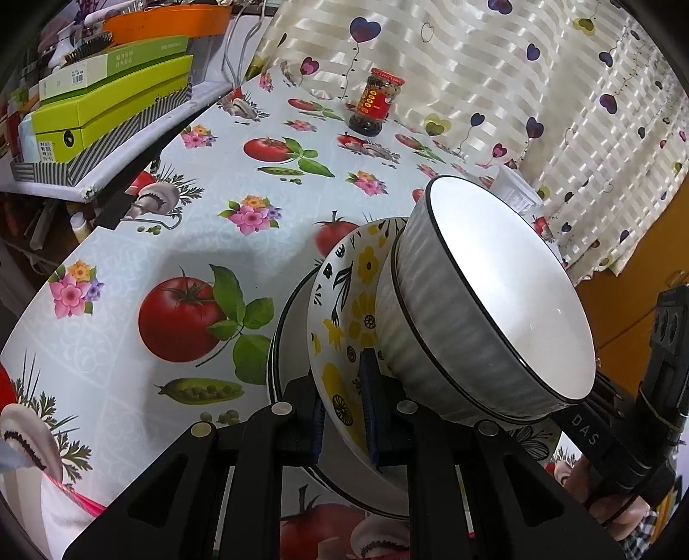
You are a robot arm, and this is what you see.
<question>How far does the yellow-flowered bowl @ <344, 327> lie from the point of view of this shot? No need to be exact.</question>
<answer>The yellow-flowered bowl @ <344, 327> sits about 12 centimeters away.</answer>
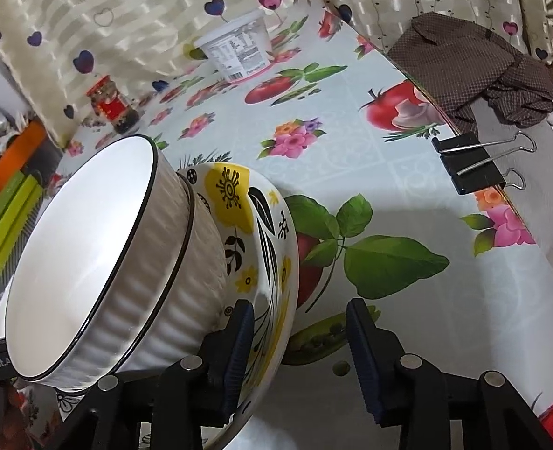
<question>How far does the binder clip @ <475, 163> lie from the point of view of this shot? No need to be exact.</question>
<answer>The binder clip @ <475, 163> sits about 14 centimeters away.</answer>
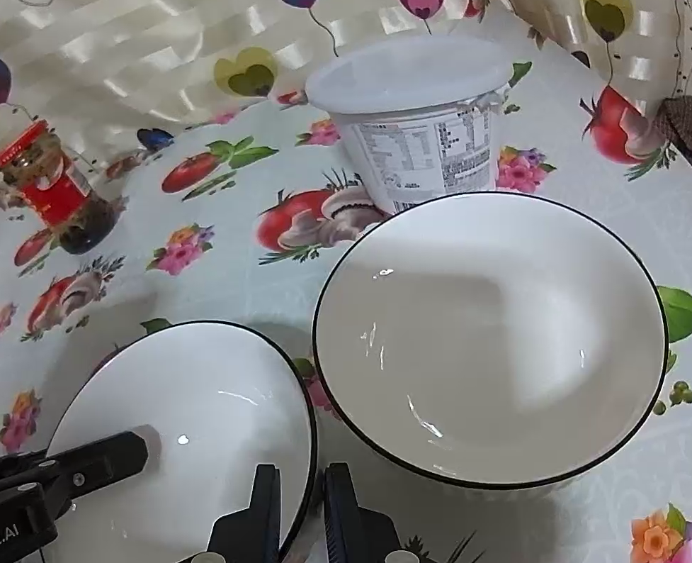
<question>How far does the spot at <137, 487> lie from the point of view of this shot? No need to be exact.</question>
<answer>The spot at <137, 487> sits about 15 centimeters away.</answer>
